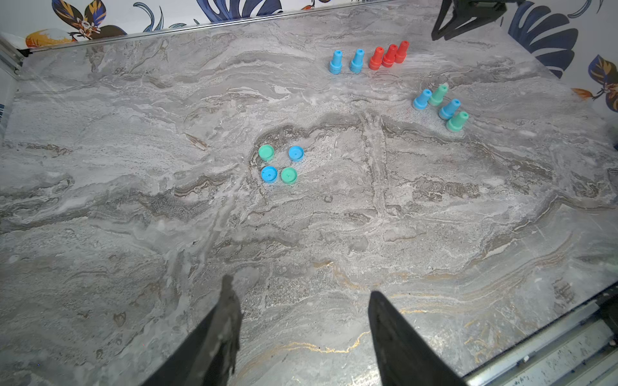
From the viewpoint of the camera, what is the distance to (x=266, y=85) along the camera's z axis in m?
0.438

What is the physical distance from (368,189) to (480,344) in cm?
23.0

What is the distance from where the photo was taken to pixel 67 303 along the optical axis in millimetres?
262

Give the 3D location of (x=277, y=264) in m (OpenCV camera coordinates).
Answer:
(-0.036, 0.105, 0.296)

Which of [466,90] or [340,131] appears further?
[466,90]

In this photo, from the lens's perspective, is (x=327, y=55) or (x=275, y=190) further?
(x=327, y=55)

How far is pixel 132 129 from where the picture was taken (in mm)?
374

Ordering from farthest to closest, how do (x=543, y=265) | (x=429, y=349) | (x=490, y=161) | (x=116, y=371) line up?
(x=490, y=161) > (x=543, y=265) > (x=116, y=371) > (x=429, y=349)

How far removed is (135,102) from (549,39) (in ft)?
3.221

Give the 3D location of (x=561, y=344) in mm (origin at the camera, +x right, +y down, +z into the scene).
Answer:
(330, 195, 278)

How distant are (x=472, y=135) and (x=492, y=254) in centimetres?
21.1

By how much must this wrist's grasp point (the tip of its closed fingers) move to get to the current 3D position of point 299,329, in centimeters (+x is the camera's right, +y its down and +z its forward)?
(-0.6, 12.0, 17.2)

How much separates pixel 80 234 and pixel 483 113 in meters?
0.715

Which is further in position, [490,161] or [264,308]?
[490,161]

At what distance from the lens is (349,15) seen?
562mm

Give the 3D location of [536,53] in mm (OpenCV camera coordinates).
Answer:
(626, -322, 582)

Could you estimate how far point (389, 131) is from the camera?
1.334ft

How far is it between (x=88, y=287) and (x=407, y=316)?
0.405m

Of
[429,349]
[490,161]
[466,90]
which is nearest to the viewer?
[429,349]

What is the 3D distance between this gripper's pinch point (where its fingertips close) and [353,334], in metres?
0.223

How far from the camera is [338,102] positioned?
0.430m

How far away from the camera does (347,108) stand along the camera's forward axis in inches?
16.71

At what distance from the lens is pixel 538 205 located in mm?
359

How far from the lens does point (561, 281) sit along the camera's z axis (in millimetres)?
310

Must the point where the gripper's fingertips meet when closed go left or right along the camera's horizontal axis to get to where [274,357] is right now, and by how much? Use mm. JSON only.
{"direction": "left", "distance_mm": 36}

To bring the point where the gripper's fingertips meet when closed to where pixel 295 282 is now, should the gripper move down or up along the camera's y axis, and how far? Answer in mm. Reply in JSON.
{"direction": "down", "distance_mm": 75}

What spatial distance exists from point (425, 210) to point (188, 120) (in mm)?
428
